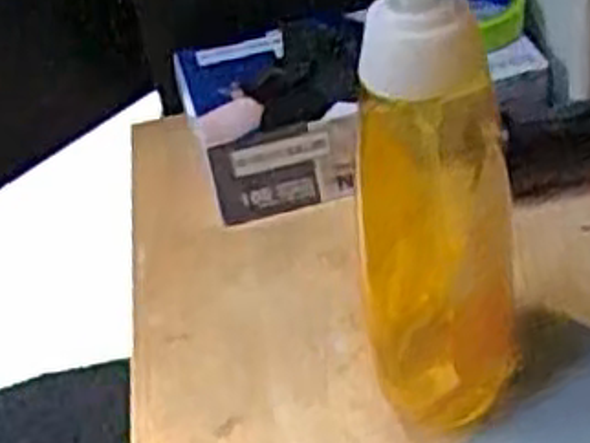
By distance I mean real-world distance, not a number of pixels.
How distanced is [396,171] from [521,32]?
0.241 metres

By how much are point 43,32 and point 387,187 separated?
399mm

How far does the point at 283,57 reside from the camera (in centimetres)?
71.1

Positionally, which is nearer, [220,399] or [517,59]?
[220,399]

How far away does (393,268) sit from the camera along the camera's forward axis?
0.517 meters

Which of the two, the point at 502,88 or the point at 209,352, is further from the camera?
the point at 502,88

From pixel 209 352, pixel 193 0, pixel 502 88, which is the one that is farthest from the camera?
pixel 193 0

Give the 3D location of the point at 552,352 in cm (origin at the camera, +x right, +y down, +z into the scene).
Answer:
(13.6, 6.9, 56.6)

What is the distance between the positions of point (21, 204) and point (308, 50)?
22.6 cm

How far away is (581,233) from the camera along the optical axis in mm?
627

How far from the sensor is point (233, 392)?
1.885 ft

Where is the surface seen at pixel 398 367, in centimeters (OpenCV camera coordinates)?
(4.8, 6.8, 50.9)

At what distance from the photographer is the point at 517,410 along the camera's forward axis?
0.537 metres

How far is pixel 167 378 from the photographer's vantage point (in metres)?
0.593

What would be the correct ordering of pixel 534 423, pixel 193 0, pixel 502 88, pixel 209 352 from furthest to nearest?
pixel 193 0 > pixel 502 88 > pixel 209 352 > pixel 534 423

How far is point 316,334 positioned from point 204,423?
78 mm

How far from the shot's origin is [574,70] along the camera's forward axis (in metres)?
0.664

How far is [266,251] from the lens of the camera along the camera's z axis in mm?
655

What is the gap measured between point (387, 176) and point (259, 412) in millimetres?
156

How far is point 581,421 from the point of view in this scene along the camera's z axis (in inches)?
20.43

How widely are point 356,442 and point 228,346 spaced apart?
0.104 m

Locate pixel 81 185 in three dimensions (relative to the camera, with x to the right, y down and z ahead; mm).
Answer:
(-148, -24, 788)

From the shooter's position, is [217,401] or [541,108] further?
[541,108]
